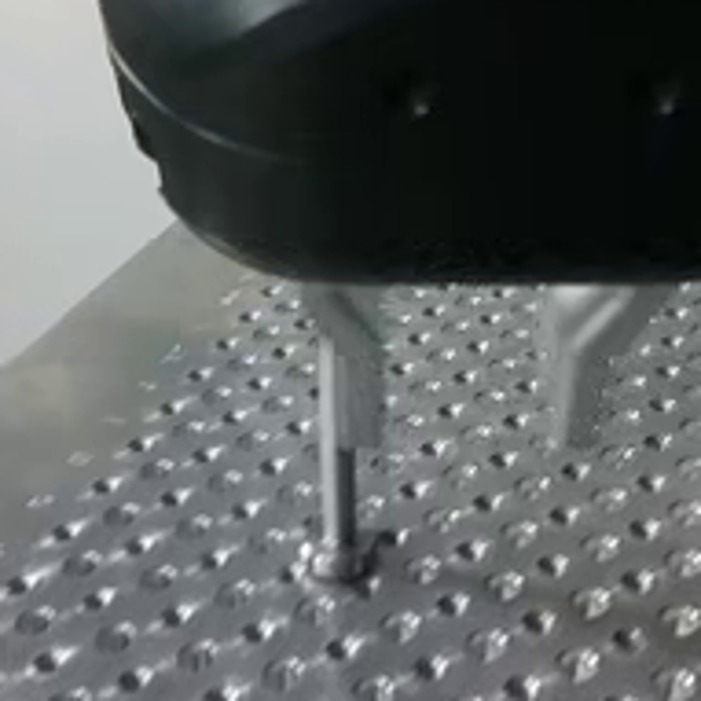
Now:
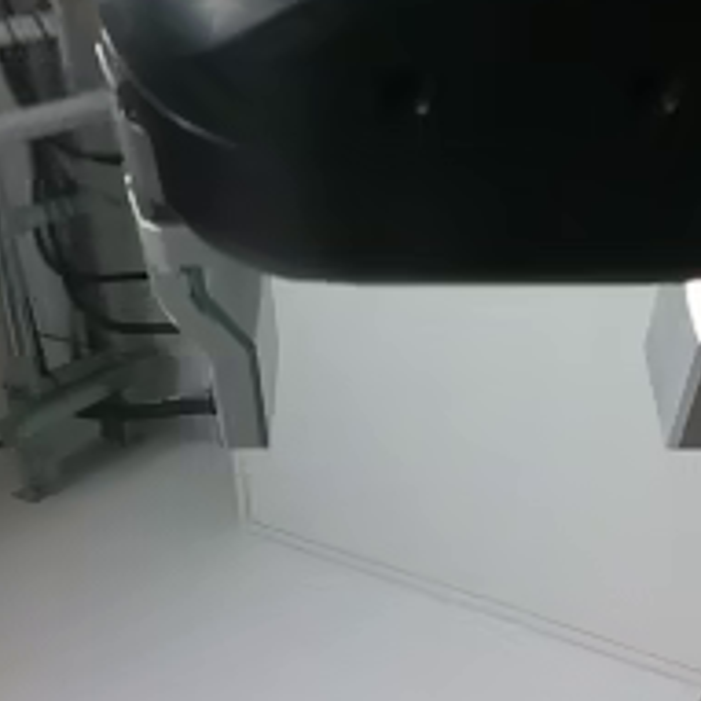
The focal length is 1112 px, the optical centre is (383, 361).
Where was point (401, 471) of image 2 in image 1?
[10, 266]
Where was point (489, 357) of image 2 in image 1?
[84, 121]
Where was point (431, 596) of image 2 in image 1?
hidden
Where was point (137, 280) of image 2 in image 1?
out of view
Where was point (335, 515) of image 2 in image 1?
out of view
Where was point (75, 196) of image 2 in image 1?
out of view
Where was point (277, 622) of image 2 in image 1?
out of view
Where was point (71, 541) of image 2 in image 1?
out of view
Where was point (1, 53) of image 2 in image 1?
out of view
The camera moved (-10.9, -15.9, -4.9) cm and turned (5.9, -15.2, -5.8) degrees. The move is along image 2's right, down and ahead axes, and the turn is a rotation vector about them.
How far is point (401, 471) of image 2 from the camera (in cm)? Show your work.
In image 1: (10, 266)
Lens distortion: small
Without the rotation = (10, 266) rotated by (-5.9, 15.2, 5.8) degrees = (324, 362)
Shift in y = 362 - 471 = -109 px
Pixels from centre = 362 - 361 = 1 px
Depth = (focal length * move down - pixels from centre * move ahead) / shift = (1112 * (-15.9) - 1 * (-4.9)) / (-109) = (-17680.8 - (-4.9)) / (-109) = -17675.9 / (-109) = 162.2 cm
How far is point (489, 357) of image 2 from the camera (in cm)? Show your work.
In image 1: (84, 121)
Lens distortion: small
Without the rotation = (84, 121) rotated by (-5.9, 15.2, 5.8) degrees = (407, 232)
Shift in y = 232 - 357 = -125 px
Pixels from centre = 232 - 361 = -129 px
Depth = (focal length * move down - pixels from centre * move ahead) / shift = (1112 * (-15.9) - (-129) * (-4.9)) / (-125) = (-17680.8 - 632.1) / (-125) = -18312.9 / (-125) = 146.5 cm
